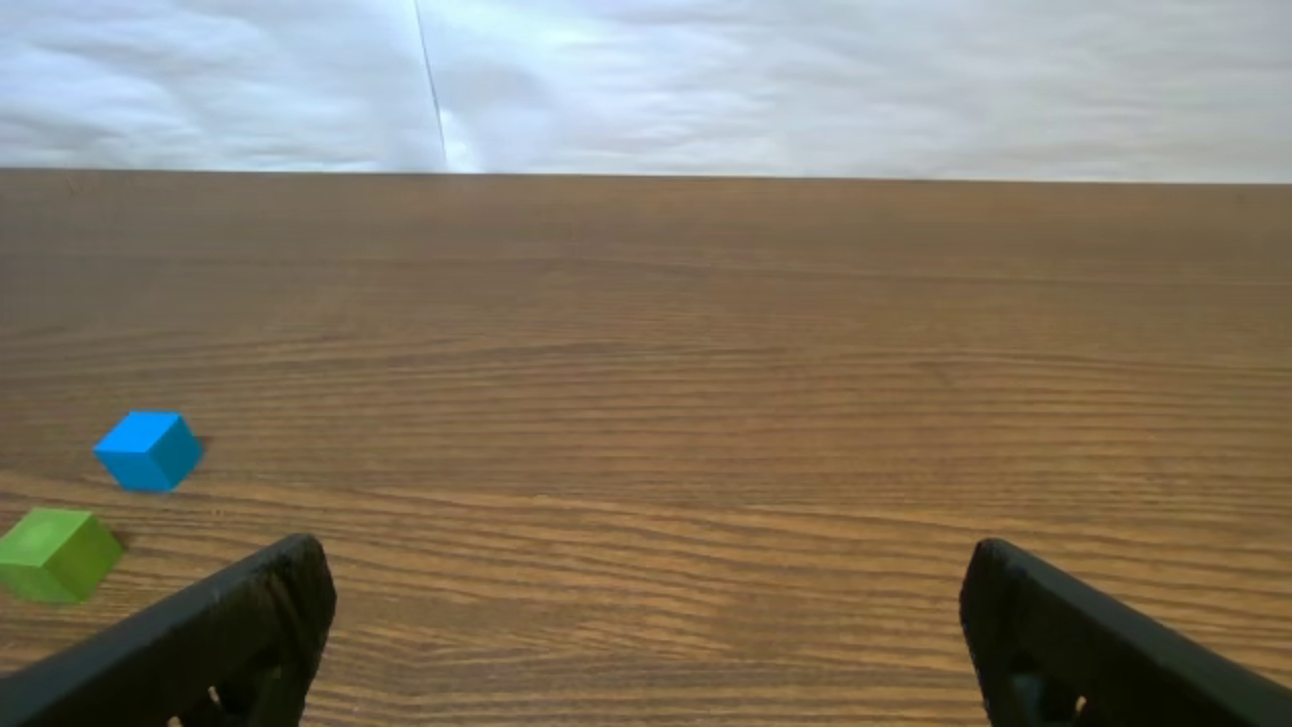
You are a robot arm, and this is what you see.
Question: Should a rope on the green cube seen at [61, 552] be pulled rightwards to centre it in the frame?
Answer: Yes.

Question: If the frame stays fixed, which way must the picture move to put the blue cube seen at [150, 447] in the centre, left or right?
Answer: Right.

